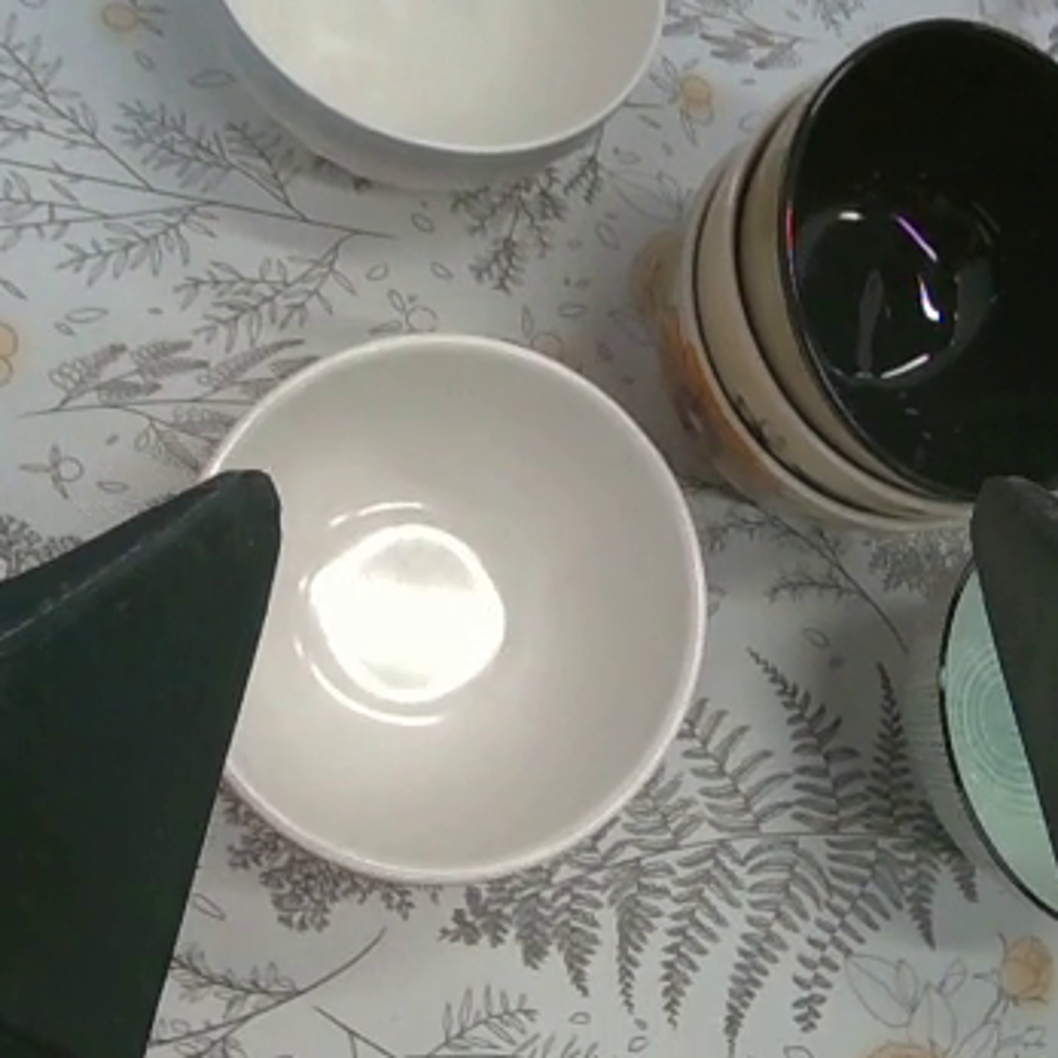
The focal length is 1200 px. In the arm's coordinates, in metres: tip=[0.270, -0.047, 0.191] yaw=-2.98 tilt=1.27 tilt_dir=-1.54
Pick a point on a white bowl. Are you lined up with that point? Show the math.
White bowl: pixel (486, 623)
Going straight down, the gripper lands at: (359, 652)
Offset right in the picture ≈ 0.031 m
Offset up in the picture ≈ 0.009 m
Picture right, in the arm's axes = (cos(yaw), sin(yaw)) = (cos(-2.98), sin(-2.98)) = (-0.987, -0.161)
Picture up, in the arm's axes = (-sin(yaw), cos(yaw)) = (0.161, -0.987)
Move = offset right * picture right + offset up * picture up = 0.031 * (-0.987, -0.161) + 0.009 * (0.161, -0.987) = (-0.029, -0.014) m
Goal = tip + move = (0.270, -0.047) + (-0.029, -0.014) = (0.241, -0.061) m
Length of the move = sqrt((-0.029)^2 + (-0.014)^2) = 0.032 m
Lined up (within 0.02 m)? 0.032 >= 0.02, so no
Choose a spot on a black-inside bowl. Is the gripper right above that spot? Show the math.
Black-inside bowl: pixel (968, 218)
Going straight down, the gripper lands at: (359, 652)
Offset right in the picture ≈ 0.136 m
Offset up in the picture ≈ 0.113 m
Picture right, in the arm's axes = (cos(yaw), sin(yaw)) = (cos(-2.98), sin(-2.98)) = (-0.987, -0.161)
Picture up, in the arm's axes = (-sin(yaw), cos(yaw)) = (0.161, -0.987)
Move = offset right * picture right + offset up * picture up = 0.136 * (-0.987, -0.161) + 0.113 * (0.161, -0.987) = (-0.116, -0.133) m
Goal = tip + move = (0.270, -0.047) + (-0.116, -0.133) = (0.154, -0.180) m
Length of the move = sqrt((-0.116)^2 + (-0.133)^2) = 0.176 m
Lined up (within 0.02 m)? 0.176 >= 0.02, so no
